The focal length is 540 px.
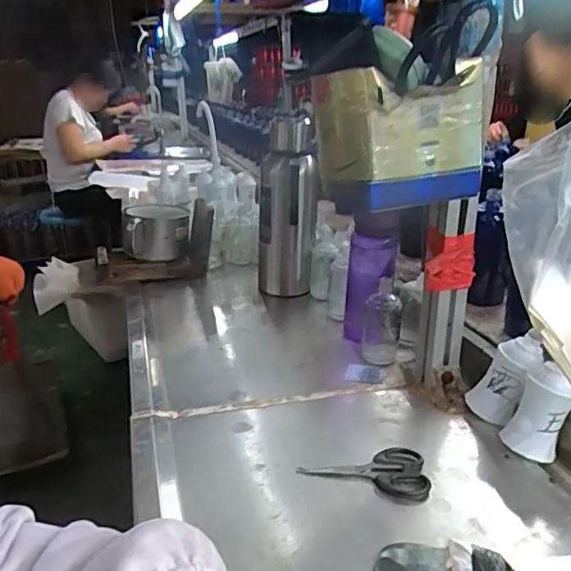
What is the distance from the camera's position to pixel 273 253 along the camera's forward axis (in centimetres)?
101.3

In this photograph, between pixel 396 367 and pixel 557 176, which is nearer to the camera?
pixel 557 176

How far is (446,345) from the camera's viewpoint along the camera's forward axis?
0.703 meters

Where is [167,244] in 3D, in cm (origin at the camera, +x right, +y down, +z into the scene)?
(-23.1, -8.1, 106.4)

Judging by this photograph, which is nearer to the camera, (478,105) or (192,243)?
(478,105)

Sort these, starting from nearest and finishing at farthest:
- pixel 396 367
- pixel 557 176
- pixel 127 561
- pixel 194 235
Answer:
pixel 127 561 → pixel 557 176 → pixel 396 367 → pixel 194 235

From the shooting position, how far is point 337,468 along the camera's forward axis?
575mm

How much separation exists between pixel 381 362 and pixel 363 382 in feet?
0.222

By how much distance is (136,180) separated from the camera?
2086 millimetres

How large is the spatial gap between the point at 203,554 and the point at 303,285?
0.768 m

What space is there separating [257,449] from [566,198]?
39.6 cm

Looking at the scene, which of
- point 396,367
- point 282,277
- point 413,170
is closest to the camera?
point 413,170

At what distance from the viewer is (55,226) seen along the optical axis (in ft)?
8.986

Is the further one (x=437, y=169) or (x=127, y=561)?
(x=437, y=169)

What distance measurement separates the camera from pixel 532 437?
59.2 cm

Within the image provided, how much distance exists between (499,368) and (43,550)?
21.57 inches

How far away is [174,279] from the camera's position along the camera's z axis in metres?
1.094

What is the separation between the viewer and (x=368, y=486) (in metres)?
0.554

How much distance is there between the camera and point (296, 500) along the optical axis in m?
0.534

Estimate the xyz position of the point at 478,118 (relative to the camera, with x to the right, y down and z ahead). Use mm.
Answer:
(199, -172, 560)

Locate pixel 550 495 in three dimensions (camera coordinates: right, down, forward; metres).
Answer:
(0.270, 0.215, 0.554)

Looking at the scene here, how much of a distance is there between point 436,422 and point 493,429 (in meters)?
0.079

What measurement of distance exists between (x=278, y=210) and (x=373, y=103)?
1.562ft
